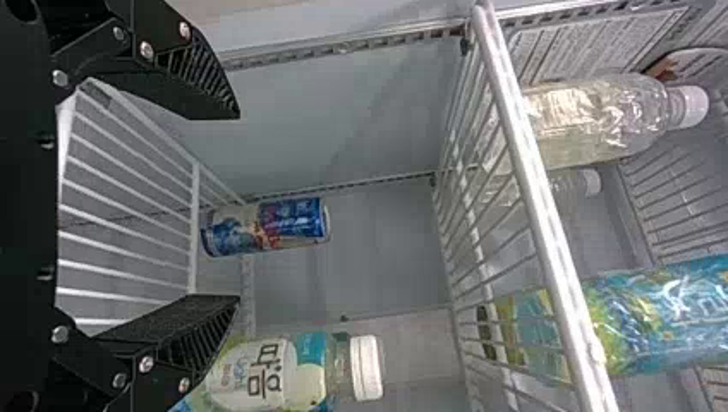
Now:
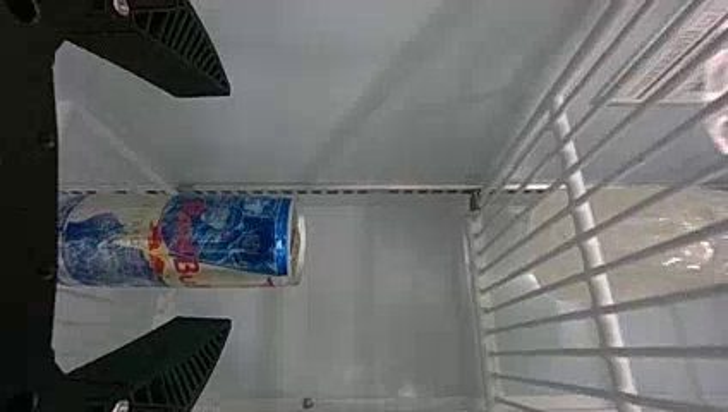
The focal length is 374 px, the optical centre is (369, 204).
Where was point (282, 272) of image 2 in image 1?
[321, 235]
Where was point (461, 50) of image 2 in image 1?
[394, 111]
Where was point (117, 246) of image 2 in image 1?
[239, 233]
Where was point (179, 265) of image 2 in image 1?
[270, 238]
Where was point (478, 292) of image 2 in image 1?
[441, 236]
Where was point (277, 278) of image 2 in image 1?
[319, 239]
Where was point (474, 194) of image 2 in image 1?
[432, 176]
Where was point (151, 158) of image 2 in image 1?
[230, 182]
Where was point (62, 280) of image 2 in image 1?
[213, 254]
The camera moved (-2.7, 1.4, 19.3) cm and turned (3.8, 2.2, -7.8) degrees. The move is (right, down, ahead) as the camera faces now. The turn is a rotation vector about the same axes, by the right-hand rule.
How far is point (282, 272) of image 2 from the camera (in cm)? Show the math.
Same point in image 1: (321, 235)
Lens distortion: small
Corrected for the turn = (321, 235) rotated by (-3.8, -2.2, 7.8) degrees = (300, 252)
Shift in y = 252 - 272 = -20 px
Pixels from centre = 252 - 204 = 48 px
Depth = (focal length * move down - pixels from centre * move ahead) / shift = (374 * 1.4 - 48 * 19.3) / (-20) = (523.6 - 926.4) / (-20) = -402.8 / (-20) = 20.1 cm
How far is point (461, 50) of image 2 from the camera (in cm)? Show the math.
Same point in image 1: (394, 111)
Lens distortion: small
Corrected for the turn = (394, 111) rotated by (-3.8, -2.2, 7.8) degrees = (390, 140)
Shift in y = 140 - 50 = 90 px
Pixels from centre = 140 - 204 = -64 px
Depth = (focal length * move down - pixels from centre * move ahead) / shift = (374 * 1.4 - (-64) * 19.3) / 90 = (523.6 - (-1235.2)) / 90 = 1758.8 / 90 = 19.5 cm
